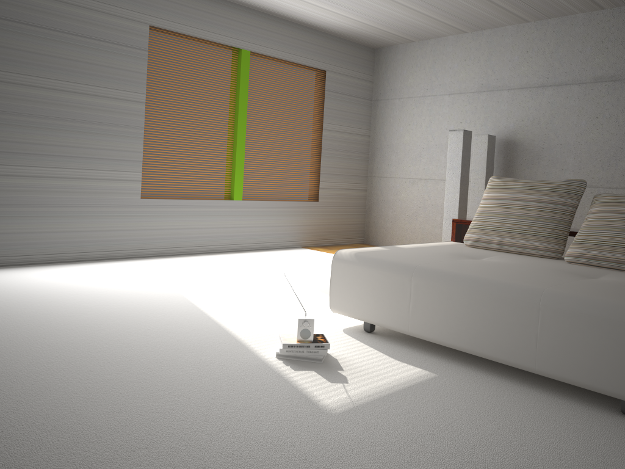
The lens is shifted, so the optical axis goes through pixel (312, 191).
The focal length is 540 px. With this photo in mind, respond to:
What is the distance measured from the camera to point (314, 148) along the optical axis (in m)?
7.95

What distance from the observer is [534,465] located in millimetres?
1978

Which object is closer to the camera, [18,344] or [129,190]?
[18,344]

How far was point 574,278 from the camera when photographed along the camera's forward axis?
3.12m

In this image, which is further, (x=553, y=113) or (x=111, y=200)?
(x=553, y=113)

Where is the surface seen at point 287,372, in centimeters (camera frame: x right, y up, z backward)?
(-13, -93, -277)

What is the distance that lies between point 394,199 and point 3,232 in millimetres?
5283

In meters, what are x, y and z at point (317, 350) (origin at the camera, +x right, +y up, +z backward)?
(0.03, -0.88, -2.97)

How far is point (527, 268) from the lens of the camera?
3.38 metres

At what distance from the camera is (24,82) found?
515 centimetres

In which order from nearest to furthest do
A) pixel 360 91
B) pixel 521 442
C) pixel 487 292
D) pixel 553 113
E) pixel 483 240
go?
pixel 521 442 < pixel 487 292 < pixel 483 240 < pixel 553 113 < pixel 360 91

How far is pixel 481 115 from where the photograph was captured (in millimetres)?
7296

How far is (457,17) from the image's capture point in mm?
6826

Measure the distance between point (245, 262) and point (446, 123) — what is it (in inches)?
140

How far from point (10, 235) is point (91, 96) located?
1.58m

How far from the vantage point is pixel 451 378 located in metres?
2.82

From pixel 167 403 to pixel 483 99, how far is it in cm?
615

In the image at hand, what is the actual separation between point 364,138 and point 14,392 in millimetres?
6836

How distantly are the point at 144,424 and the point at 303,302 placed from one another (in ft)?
7.57

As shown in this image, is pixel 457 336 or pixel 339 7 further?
pixel 339 7

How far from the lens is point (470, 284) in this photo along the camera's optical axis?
9.76 feet

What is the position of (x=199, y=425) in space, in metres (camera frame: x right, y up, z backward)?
(-0.45, -0.93, -2.14)

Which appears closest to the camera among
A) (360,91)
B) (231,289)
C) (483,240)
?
(483,240)
